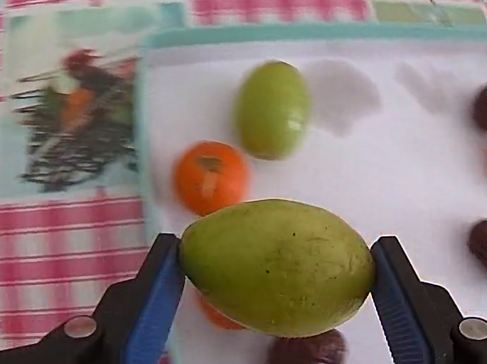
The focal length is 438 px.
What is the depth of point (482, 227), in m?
0.232
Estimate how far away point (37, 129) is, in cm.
21.3
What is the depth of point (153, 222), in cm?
18.1
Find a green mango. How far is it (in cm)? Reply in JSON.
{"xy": [276, 268], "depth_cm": 10.0}
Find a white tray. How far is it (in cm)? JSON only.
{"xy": [407, 62], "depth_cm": 28.8}
